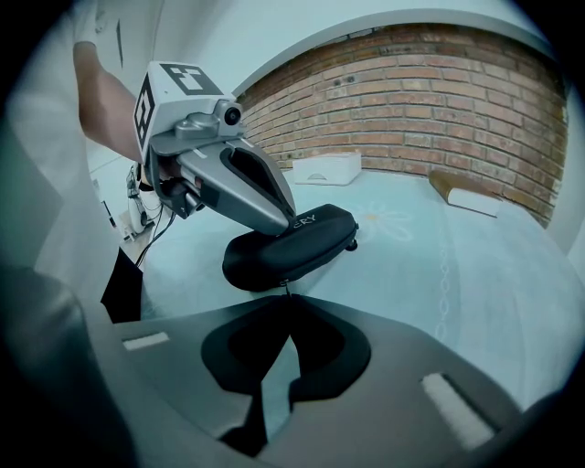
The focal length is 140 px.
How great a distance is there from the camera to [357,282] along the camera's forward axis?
12.8cm

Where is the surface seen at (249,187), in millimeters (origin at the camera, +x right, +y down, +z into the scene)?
(-34, -33, 103)

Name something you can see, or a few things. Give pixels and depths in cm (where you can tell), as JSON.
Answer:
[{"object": "shallow white rectangular tray", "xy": [320, 170], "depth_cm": 42.1}, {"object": "brick wall", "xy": [412, 87]}, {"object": "black oval zip-up glasses case", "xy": [292, 247]}]

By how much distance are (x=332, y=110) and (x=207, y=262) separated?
32.31 inches

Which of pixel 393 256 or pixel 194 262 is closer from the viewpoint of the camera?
pixel 393 256

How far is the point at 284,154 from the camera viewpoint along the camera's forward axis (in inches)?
35.44

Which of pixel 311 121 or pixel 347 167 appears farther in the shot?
pixel 311 121

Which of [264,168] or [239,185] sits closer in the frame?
[239,185]

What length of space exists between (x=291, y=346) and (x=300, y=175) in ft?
1.572

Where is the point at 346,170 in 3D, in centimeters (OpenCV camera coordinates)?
(16.4, -18.0, 38.3)

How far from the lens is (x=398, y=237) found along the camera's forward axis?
17.2cm

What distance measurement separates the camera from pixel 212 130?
0.315 feet

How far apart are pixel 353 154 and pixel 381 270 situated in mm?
501

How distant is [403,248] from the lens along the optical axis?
15.2cm

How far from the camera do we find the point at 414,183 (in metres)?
0.358

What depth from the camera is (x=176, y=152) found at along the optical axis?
0.080 m

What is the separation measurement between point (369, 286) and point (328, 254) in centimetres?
5.4

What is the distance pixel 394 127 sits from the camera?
424 mm
